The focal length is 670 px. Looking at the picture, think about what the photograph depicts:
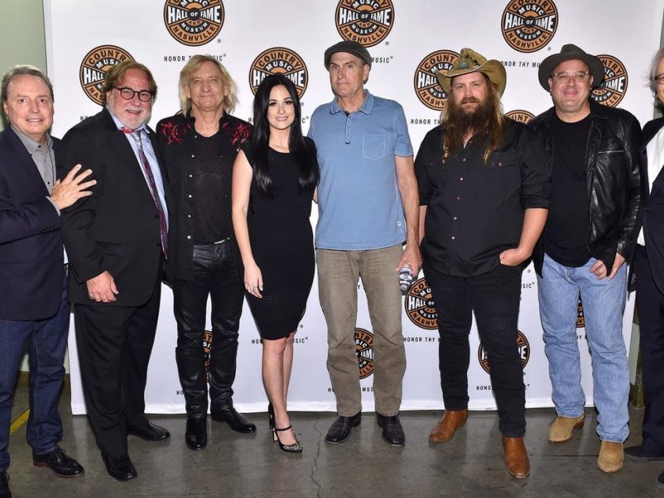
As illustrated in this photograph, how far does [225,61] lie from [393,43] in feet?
3.25

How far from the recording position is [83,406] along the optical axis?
415 cm

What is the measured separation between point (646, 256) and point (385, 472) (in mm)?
1713

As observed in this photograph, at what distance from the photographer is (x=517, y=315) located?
336 cm

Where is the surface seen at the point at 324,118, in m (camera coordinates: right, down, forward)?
(-0.04, -0.70, 3.58)

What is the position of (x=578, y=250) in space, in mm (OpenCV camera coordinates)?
(1255, 8, 3343)

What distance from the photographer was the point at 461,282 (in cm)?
341

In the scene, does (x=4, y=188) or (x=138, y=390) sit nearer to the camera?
(x=4, y=188)

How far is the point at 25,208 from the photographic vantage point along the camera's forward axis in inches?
117

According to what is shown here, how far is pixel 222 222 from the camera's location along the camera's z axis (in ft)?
11.6

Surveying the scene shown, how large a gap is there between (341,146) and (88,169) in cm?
123

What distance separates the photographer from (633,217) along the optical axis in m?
3.33

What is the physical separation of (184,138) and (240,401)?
1.68 meters

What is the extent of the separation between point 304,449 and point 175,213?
1.45 meters

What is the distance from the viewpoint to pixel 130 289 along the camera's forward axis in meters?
3.20

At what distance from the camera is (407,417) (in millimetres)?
4105

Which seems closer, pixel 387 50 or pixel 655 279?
pixel 655 279

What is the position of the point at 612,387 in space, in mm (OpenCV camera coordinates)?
(1461, 720, 3407)

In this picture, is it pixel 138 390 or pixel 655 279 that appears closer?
pixel 655 279

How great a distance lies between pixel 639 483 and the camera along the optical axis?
3.23 meters

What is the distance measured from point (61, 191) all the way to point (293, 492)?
1757 millimetres
